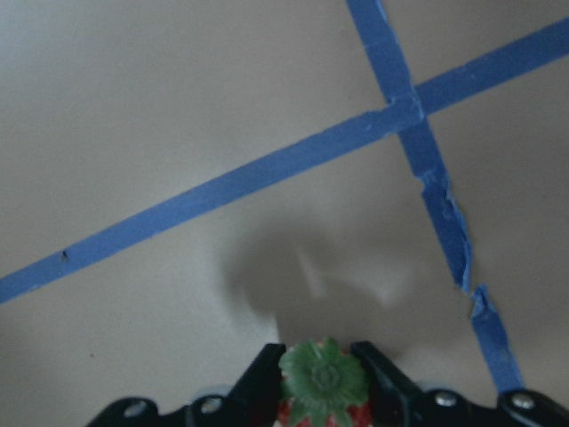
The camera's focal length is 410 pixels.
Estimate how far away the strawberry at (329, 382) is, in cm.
13.3
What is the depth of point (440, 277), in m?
0.139
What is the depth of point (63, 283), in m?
0.165
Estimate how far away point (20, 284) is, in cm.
16.9
